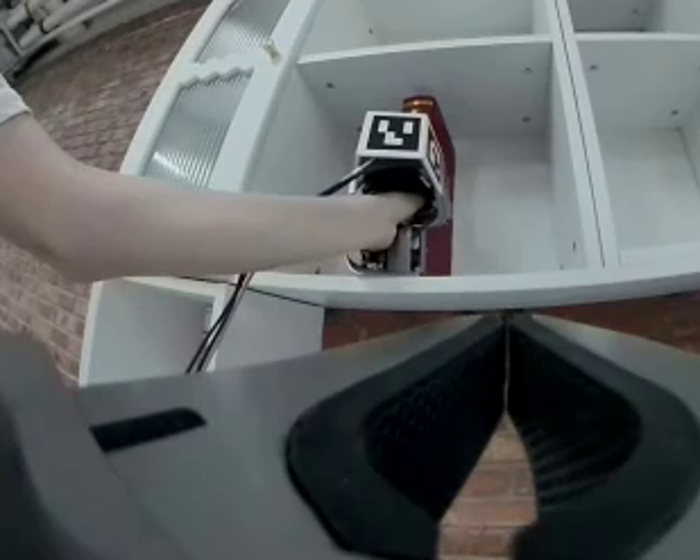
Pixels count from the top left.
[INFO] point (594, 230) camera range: 0.262 metres.
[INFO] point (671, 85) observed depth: 0.293 metres.
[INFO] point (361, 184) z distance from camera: 0.369 metres.
